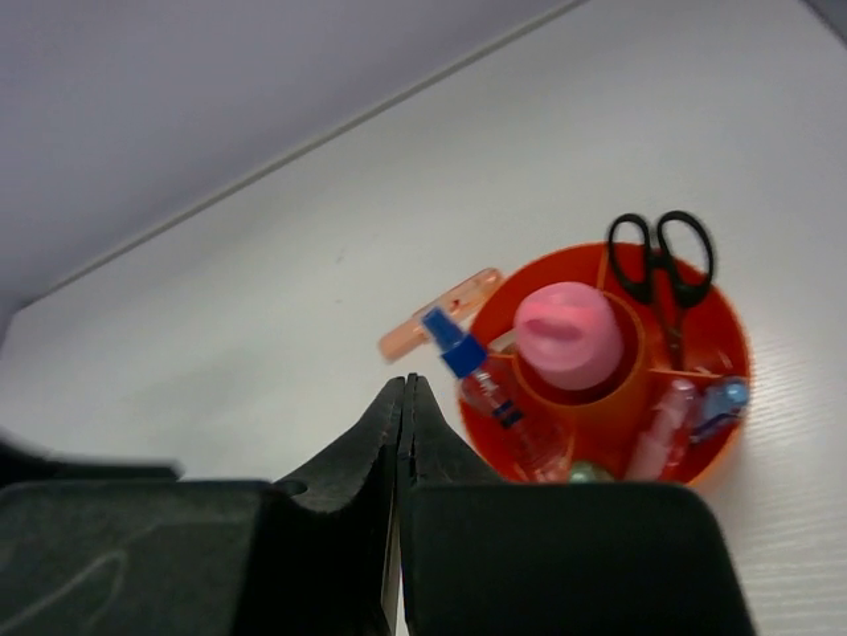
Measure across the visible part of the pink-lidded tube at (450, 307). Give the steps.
True size ≈ 12.0 cm
Edges: (381, 352), (502, 275)
Size in pixels = √((502 - 381)² + (352 - 275)²) = 143 px
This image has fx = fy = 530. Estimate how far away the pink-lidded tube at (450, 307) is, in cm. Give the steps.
Depth = focal length · true size / size in pixels = 530 · 12.0 / 143 = 44.5 cm
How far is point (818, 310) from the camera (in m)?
0.32
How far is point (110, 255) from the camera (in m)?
0.80
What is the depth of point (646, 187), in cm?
41.1
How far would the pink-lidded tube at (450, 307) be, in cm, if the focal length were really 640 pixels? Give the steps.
Depth = focal length · true size / size in pixels = 640 · 12.0 / 143 = 53.7 cm
